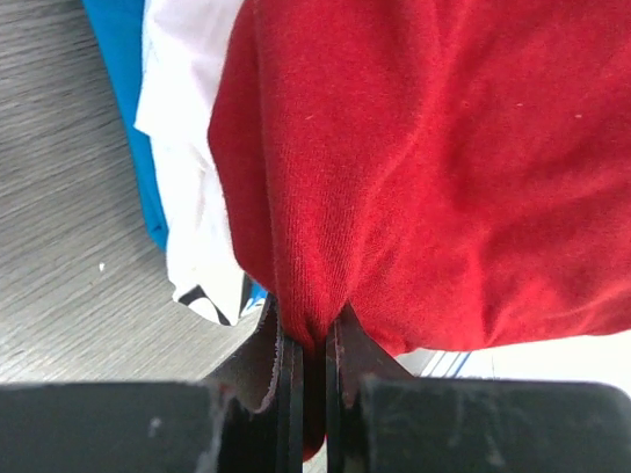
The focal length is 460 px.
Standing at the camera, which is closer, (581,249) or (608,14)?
(608,14)

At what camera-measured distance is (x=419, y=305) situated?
169 millimetres

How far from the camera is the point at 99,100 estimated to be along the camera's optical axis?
203 mm

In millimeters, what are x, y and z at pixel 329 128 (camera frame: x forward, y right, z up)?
(107, 3, 25)

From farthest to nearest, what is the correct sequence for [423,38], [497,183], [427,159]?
[497,183]
[427,159]
[423,38]

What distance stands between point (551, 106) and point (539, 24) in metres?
0.03

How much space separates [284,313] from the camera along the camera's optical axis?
111mm

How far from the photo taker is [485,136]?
0.501 feet

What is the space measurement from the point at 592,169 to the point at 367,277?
0.332 feet

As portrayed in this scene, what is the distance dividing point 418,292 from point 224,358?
156 mm

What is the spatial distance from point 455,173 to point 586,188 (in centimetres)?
6.1

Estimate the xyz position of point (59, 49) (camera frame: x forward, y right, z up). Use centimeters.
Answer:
(18.8, -10.5, 7.7)

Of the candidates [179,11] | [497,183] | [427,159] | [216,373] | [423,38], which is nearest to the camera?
[216,373]

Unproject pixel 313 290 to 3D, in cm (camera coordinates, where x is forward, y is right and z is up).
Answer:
(10.4, 0.0, -1.2)

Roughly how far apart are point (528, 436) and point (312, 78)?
92 mm

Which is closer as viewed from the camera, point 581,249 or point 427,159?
point 427,159

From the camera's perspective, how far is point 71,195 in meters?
0.20

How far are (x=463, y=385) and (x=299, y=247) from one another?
0.07 meters

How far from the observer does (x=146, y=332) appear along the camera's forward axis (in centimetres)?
23.7

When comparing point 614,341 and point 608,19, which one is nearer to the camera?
point 608,19

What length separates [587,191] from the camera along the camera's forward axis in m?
0.17

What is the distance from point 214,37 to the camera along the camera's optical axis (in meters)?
0.19

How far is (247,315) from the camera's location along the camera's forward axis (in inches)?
11.33
